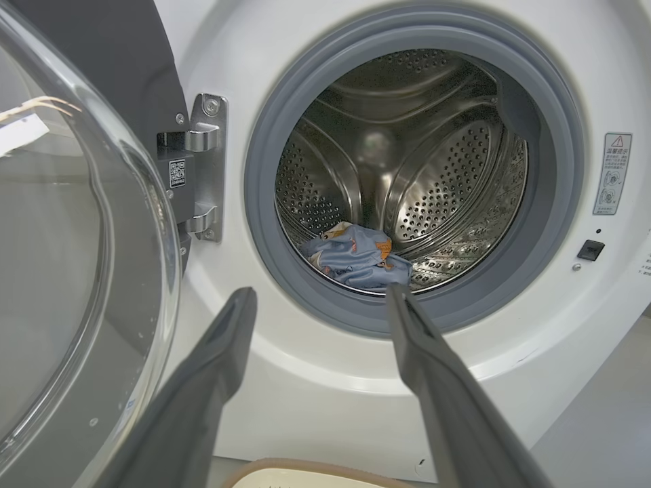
Is the steel drum at pixel (x=427, y=169) less than 300 mm out from the lens? (yes/no) -> No
Find the depth of the surface at (x=586, y=73). -> I'd estimate 266 mm.
Estimate how far the steel drum at pixel (x=427, y=169) lies from the surface at (x=218, y=270) in the physical scene. -> They're about 455 mm apart.
How far does the camera sit from the surface at (x=543, y=34)? -> Roughly 254 mm.
